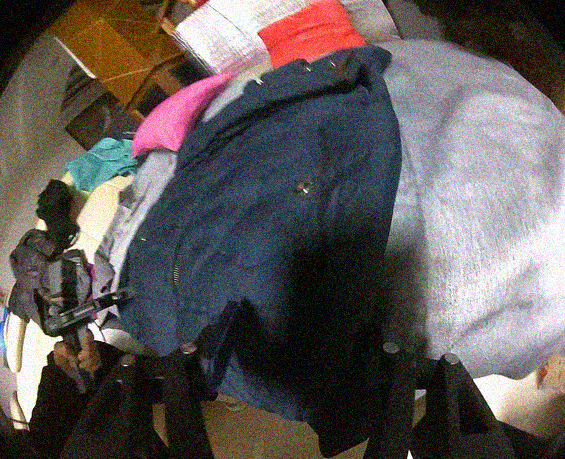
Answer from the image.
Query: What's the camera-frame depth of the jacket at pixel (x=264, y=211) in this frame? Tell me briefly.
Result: I'd estimate 14.9 centimetres.
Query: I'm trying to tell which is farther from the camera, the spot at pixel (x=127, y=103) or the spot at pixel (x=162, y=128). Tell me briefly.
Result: The spot at pixel (x=127, y=103) is deeper.
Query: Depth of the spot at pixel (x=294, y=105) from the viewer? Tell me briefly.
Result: Its depth is about 23.5 centimetres.
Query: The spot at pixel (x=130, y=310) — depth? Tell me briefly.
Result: The spot at pixel (x=130, y=310) sits about 25.1 centimetres away.
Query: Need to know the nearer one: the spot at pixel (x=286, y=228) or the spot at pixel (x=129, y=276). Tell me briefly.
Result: Should be the spot at pixel (x=286, y=228).
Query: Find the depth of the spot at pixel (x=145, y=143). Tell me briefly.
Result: 61.1 centimetres.
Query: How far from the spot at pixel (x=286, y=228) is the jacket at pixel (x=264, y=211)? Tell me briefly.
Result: It comes to 2.6 centimetres.
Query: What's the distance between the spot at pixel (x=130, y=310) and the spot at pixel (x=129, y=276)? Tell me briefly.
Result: 5.5 centimetres or so.
